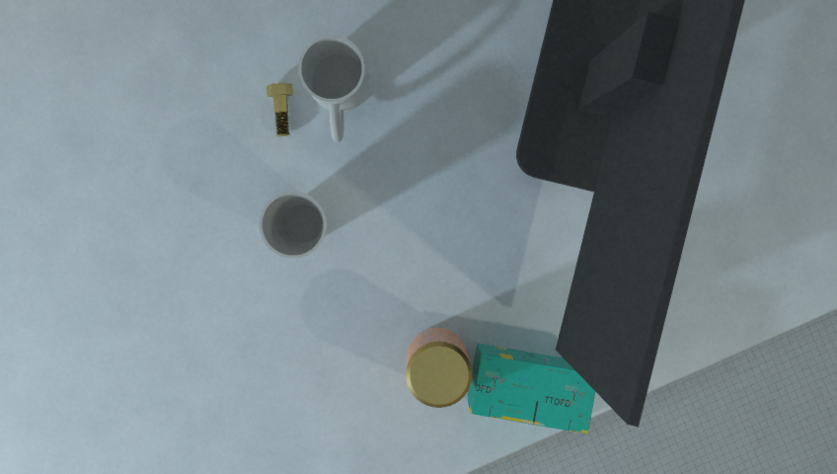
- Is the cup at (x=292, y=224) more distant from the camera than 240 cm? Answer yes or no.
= No.
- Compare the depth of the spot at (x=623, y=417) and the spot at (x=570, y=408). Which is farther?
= spot at (x=570, y=408)
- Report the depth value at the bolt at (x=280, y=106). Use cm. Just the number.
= 106.2
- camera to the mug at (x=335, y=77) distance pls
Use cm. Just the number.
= 107.7
